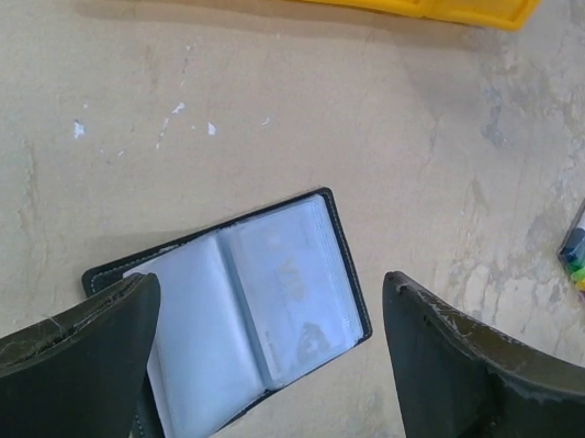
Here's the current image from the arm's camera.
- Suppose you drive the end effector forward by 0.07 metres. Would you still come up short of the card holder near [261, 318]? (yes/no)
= no
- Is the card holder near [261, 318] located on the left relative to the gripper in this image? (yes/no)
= yes
